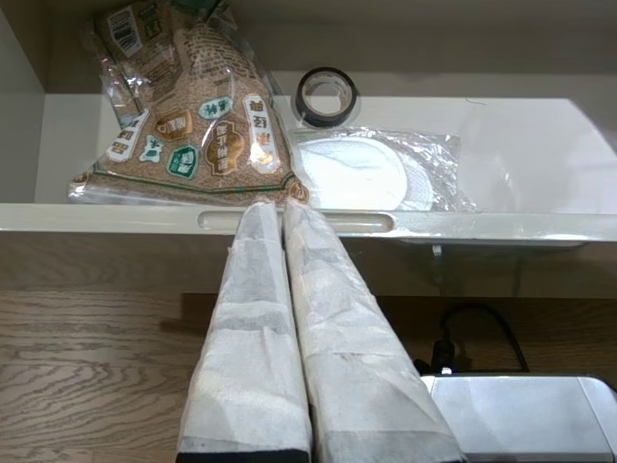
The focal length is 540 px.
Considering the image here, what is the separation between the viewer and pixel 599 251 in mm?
403

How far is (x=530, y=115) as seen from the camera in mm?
642

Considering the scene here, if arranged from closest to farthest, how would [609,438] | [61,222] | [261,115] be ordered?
[61,222]
[261,115]
[609,438]

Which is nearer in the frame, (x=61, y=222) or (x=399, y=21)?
(x=61, y=222)

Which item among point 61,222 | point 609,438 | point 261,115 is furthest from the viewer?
point 609,438

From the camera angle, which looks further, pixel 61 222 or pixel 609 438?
pixel 609 438

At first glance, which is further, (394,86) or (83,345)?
(83,345)

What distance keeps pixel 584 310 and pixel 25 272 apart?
0.910 metres

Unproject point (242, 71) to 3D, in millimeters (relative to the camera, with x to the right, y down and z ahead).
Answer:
(-64, -153, 518)

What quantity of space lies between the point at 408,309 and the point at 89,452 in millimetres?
581

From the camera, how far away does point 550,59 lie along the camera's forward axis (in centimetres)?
66.6

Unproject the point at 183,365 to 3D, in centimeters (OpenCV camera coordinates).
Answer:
(-21.0, 22.5, 88.2)

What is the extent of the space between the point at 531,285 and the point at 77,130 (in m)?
0.475

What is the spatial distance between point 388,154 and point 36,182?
368 millimetres

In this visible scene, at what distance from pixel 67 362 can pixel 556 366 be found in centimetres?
83.0

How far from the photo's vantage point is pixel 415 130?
2.022 ft

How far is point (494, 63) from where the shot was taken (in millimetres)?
653

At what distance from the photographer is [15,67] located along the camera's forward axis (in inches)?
18.85

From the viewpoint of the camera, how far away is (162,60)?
1.756 ft

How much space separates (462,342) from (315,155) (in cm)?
55.1

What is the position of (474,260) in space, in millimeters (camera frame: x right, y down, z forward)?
(120, 22, 416)

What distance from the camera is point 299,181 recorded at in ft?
1.668

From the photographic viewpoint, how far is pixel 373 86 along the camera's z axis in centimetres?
62.4
